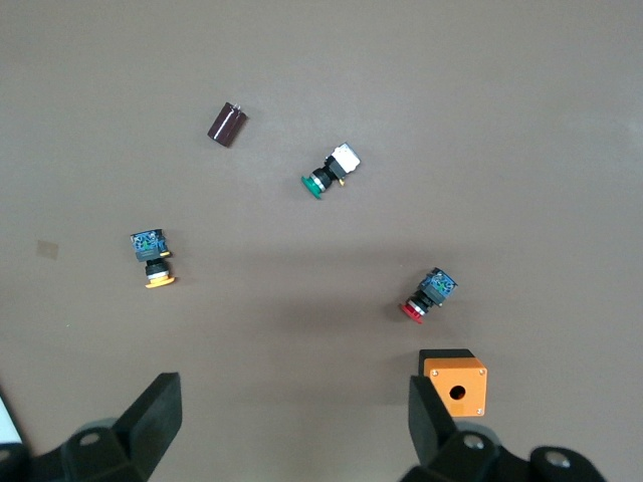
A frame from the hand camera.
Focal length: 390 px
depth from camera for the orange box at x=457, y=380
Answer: 51.8 cm.
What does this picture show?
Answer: It shows several small parts, including three that look like push buttons or switches, scattered on a plain grey-beige surface near an orange and black block, with dark gripper fingers at the bottom.
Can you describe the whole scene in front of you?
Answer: A plain grey-beige surface has three small switch-like parts on it, with green, yellow and red ends, along with a dark brown cylindrical object. An orange and black block with a dark round hole sits near the right-hand gripper finger. Two black gripper fingers reach in from the bottom, and a pale, bright object shows at the lower left edge.
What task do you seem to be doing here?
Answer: I may be about to pick up or sort the small parts on the surface, though nothing is clearly in my grip yet.
